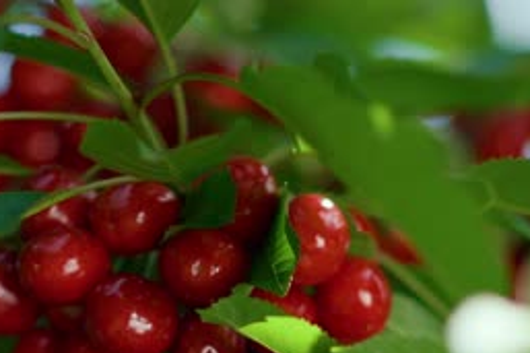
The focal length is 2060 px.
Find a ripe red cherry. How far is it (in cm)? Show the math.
Position in the image: (62, 265)
Edge pixels: (21, 275), (108, 254)
Size in the image = √((108 - 21)² + (275 - 254)²) = 89 px
Physical size ≈ 2.1 cm
Depth = focal length · physical size / size in the image = 2060 · 2.1 / 89 = 48.6 cm
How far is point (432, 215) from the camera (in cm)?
37.8
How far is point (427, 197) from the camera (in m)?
0.38
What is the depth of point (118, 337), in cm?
47.6
